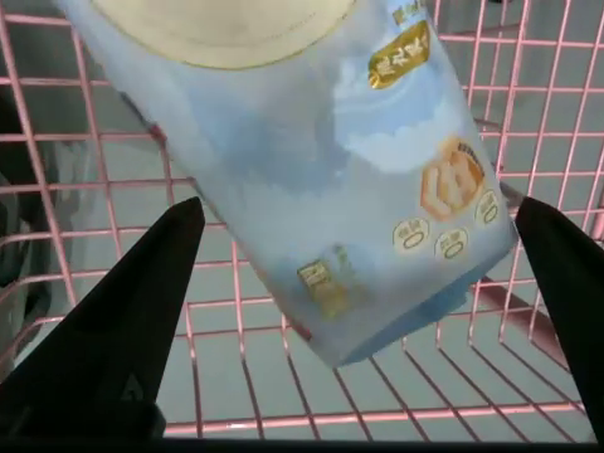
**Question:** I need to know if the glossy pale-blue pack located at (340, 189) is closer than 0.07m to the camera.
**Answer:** Nope

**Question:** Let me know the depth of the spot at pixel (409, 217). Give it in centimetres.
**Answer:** About 10.1cm

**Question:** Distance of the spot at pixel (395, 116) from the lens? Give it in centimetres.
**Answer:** About 9.0cm

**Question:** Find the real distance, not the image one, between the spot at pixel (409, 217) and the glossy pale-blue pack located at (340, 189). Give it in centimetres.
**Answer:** About 1.9cm

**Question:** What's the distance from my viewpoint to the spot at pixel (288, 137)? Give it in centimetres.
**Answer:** About 9.1cm

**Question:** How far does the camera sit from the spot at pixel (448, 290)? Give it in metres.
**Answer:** About 0.115m

